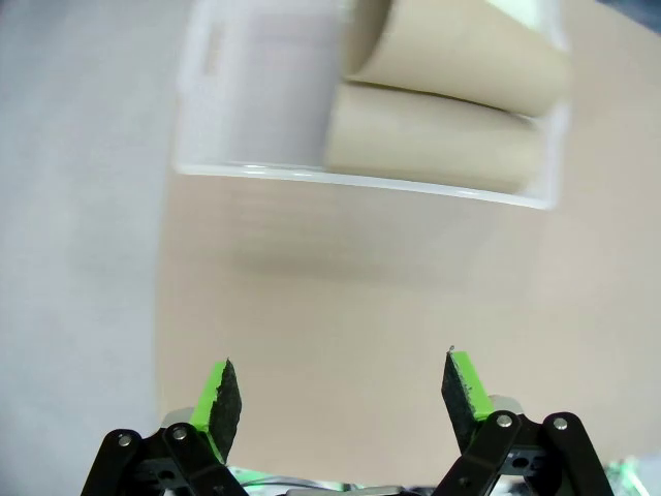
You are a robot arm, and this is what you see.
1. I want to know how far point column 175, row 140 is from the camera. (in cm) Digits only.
33.0
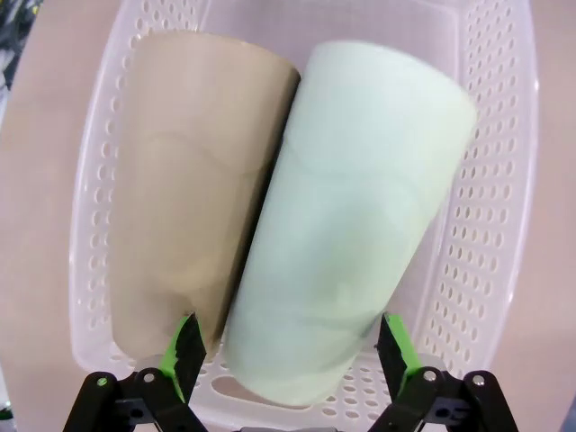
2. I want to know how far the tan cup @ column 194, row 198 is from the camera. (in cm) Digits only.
12.4
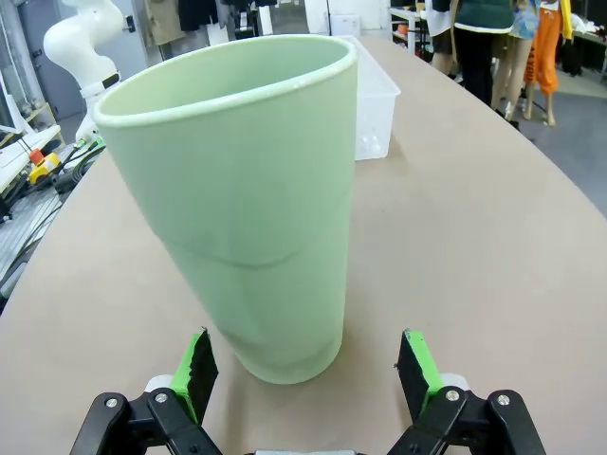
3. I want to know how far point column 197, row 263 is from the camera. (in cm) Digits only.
10.6
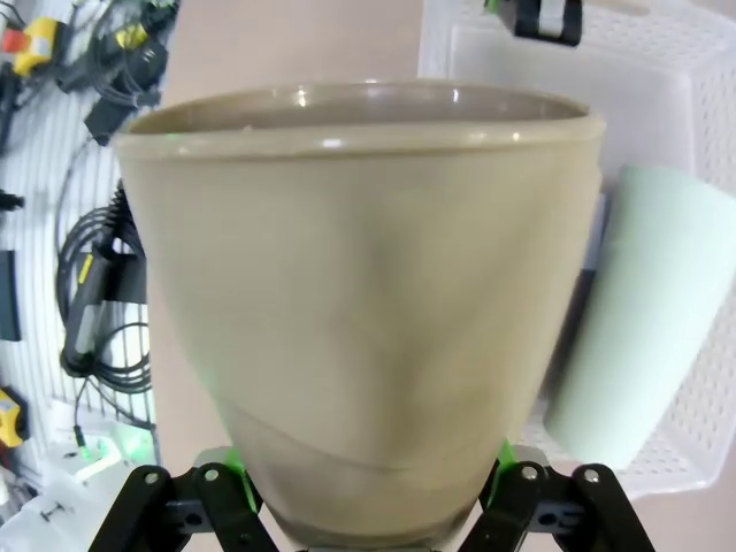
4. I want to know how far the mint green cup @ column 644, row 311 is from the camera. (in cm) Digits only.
17.4
